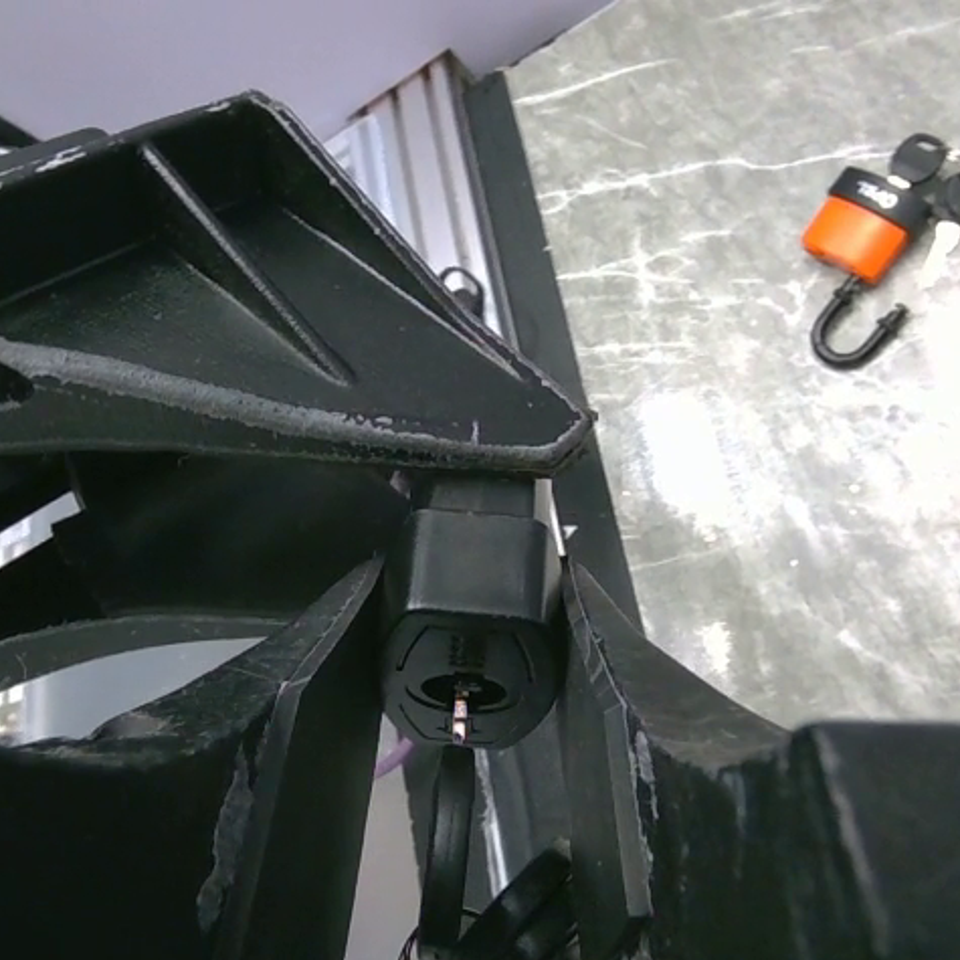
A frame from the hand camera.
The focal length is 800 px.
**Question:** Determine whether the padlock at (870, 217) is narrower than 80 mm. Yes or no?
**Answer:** yes

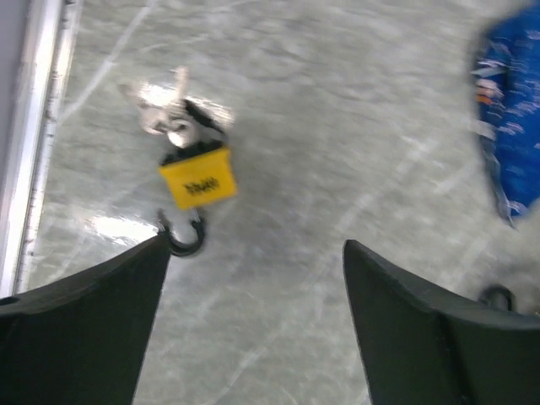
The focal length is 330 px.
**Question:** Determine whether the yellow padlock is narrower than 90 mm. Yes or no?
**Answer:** yes

